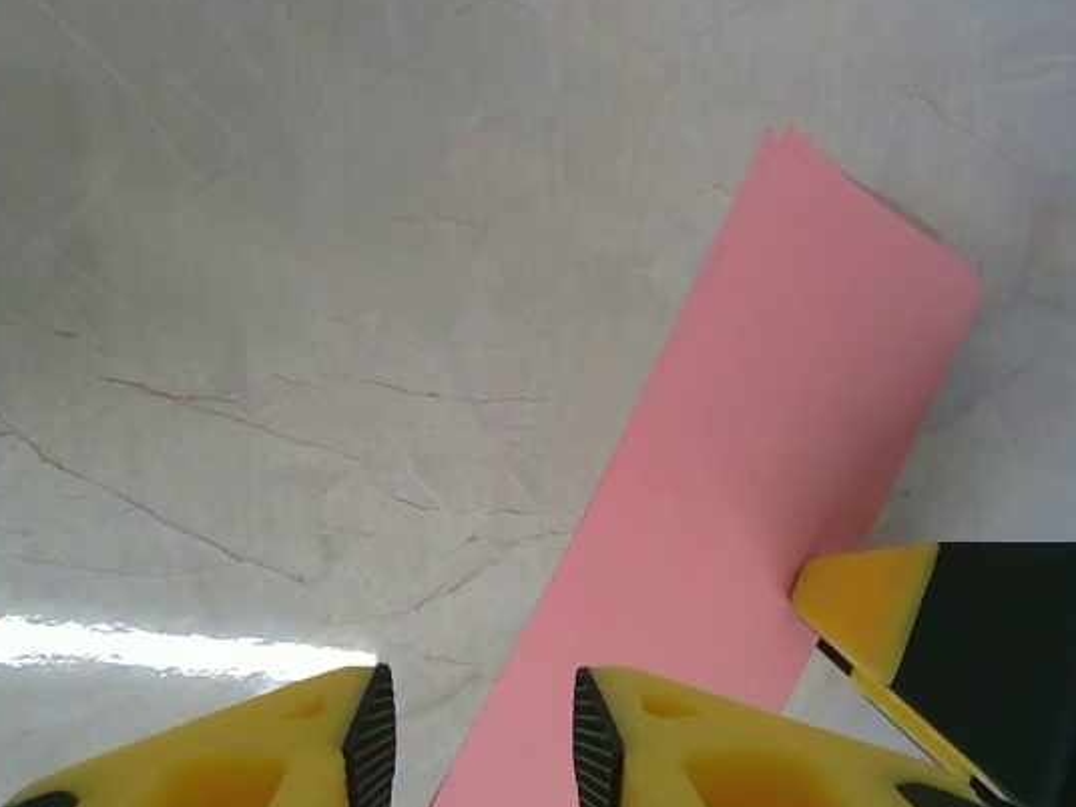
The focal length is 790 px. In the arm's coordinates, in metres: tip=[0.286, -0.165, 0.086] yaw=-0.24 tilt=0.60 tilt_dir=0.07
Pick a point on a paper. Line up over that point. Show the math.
Paper: pixel (751, 508)
Where the gripper would land: (279, 509)
Error right in the picture: about 0.132 m
Error up in the picture: about -0.030 m
Picture right, in the arm's axes = (cos(yaw), sin(yaw)) = (cos(-0.24), sin(-0.24)) = (0.971, -0.238)
Picture up, in the arm's axes = (-sin(yaw), cos(yaw)) = (0.238, 0.971)
Move = error right * picture right + error up * picture up = 0.132 * (0.971, -0.238) + (-0.030) * (0.238, 0.971) = (0.121, -0.061) m
New position = tip + move = (0.286, -0.165) + (0.121, -0.061) = (0.407, -0.226) m
Distance to move = sqrt(0.121^2 + (-0.061)^2) = 0.136 m
Lined up to begin with (within 0.02 m)? 0.136 >= 0.02, so no
